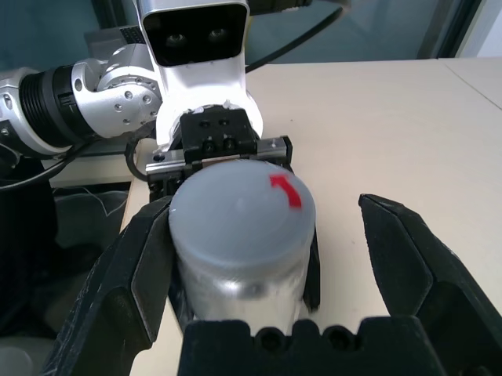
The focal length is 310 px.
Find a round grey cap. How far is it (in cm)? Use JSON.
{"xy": [243, 215], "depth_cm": 11.4}
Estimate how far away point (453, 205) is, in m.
0.36
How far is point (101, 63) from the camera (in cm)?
23.0
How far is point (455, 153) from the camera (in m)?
0.44
